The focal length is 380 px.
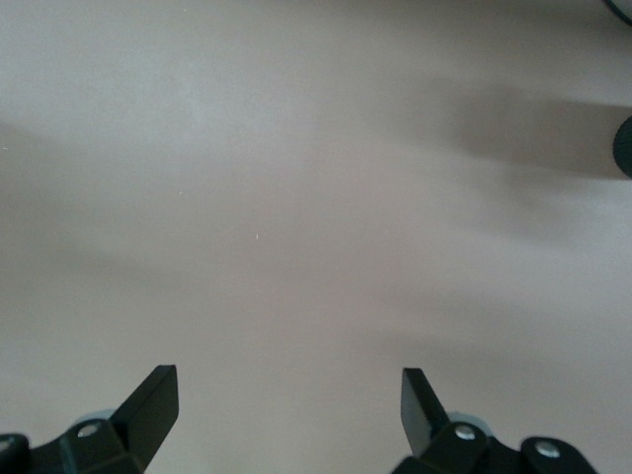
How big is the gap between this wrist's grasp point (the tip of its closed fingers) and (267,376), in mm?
470

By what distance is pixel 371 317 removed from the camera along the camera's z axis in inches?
22.59

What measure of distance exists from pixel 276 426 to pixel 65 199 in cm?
48.5

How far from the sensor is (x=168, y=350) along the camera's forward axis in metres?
0.606

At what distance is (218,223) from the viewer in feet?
1.871

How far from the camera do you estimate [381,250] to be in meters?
0.558

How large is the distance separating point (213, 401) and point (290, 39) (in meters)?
0.560

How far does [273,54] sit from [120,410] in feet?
1.693

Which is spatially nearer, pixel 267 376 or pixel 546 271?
pixel 546 271

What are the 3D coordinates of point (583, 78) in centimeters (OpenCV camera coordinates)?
(35.5, -21.5, 50.7)

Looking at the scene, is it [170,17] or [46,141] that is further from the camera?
[46,141]

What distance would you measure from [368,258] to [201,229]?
0.253m

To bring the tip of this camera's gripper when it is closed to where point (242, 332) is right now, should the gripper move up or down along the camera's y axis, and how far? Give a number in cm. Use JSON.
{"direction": "down", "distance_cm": 8.6}

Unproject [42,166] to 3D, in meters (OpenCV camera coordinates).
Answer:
(-0.420, -0.110, 0.577)

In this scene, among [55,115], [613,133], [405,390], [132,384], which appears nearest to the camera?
[405,390]

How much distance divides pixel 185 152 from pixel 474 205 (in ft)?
1.392

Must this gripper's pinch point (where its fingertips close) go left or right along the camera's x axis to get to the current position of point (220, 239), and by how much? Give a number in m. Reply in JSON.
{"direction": "left", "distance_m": 0.136}

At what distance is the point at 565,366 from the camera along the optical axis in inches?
22.18

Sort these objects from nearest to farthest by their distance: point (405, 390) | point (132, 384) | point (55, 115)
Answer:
point (405, 390) → point (55, 115) → point (132, 384)

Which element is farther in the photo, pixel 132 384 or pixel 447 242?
pixel 132 384

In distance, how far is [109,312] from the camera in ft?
1.983

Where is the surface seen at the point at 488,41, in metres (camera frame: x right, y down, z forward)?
(0.228, -0.264, 0.509)

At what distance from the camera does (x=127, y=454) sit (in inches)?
4.17

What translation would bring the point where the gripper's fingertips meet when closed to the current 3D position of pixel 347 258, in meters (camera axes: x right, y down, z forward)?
(0.053, -0.031, 0.400)

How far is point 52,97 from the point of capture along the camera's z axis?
561 mm

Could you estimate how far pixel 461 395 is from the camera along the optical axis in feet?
1.907

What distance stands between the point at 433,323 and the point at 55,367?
614 mm
